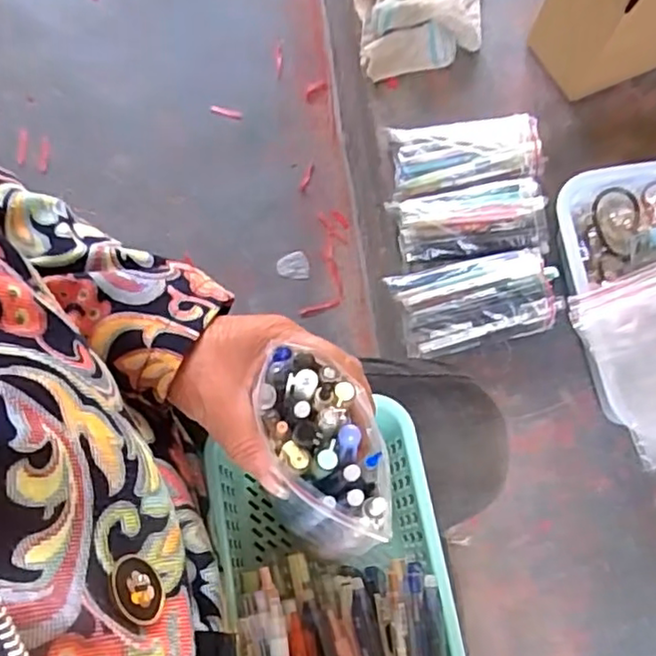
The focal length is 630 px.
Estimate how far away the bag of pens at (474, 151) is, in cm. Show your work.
Edge pixels: (392, 164), (541, 148)
Real span ≈ 17.1 cm
Span in the image = √((541 - 392)² + (164 - 148)²) = 150 px
Distance from the camera = focal length · real span / span in the image = 630 · 17.1 / 150 = 71.8 cm
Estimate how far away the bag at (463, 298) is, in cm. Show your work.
Edge pixels: (401, 320), (555, 285)
Real span ≈ 16.8 cm
Span in the image = √((555 - 401)² + (320 - 285)²) = 158 px
Distance from the camera = focal length · real span / span in the image = 630 · 16.8 / 158 = 67.0 cm
